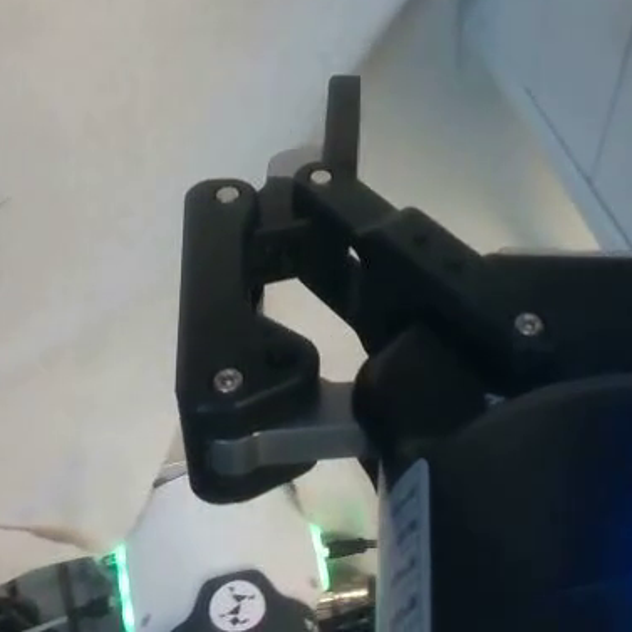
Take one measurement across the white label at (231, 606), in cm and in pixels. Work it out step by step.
True size ≈ 3.8 cm
Endpoints: (210, 606), (265, 606)
Size in pixels = 265 - 210 = 55 px
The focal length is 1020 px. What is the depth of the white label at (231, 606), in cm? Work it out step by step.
Depth = focal length · true size / size in pixels = 1020 · 3.8 / 55 = 70.5 cm
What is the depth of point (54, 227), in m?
0.61
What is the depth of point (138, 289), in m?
0.65
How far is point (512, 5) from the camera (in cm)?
52.0
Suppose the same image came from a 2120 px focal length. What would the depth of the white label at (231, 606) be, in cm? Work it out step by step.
Depth = focal length · true size / size in pixels = 2120 · 3.8 / 55 = 146.5 cm
